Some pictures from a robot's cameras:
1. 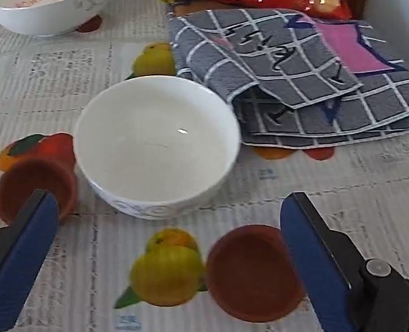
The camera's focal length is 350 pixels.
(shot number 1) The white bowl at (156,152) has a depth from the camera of 292 millimetres.
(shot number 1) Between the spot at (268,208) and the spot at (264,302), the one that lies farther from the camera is the spot at (268,208).
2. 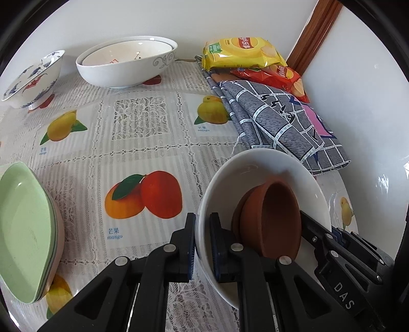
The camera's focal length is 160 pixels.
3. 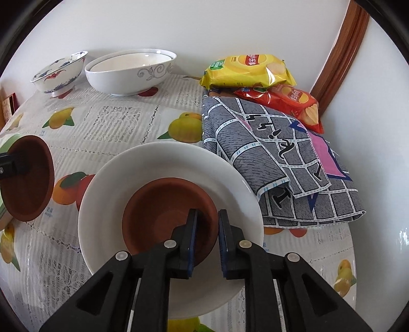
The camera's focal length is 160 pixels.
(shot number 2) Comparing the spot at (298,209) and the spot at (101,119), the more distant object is the spot at (101,119).
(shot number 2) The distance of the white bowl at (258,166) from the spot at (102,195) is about 156 millimetres.
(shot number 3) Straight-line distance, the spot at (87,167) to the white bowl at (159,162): 113 millimetres.
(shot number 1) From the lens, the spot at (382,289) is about 72 millimetres away.
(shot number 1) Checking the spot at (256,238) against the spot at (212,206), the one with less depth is the spot at (256,238).
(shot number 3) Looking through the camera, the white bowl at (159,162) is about 121 millimetres away.
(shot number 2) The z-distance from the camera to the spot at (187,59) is 332 millimetres.
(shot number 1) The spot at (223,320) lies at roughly 231 millimetres from the camera.
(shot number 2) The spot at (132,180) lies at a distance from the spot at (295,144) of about 189 millimetres.
